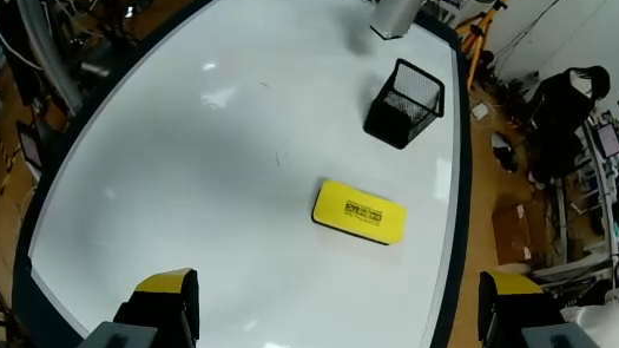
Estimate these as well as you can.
the yellow eraser width, estimated: 5.0 cm
